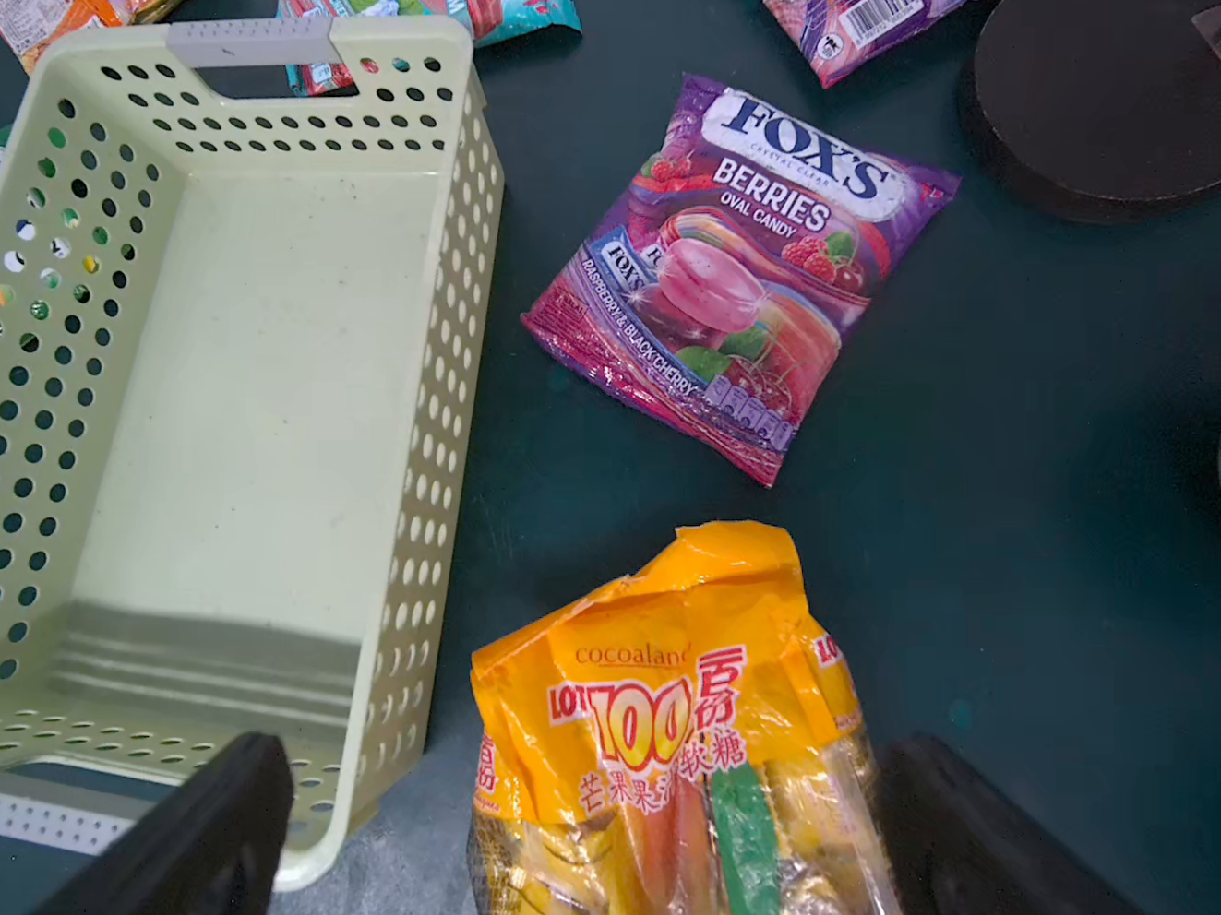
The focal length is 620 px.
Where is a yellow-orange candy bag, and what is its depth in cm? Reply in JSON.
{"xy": [673, 849], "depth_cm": 20.5}
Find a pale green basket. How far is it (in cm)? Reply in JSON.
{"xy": [149, 568], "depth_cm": 30.1}
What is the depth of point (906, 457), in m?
0.276
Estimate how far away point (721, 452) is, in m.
0.289
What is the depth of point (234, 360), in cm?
32.3
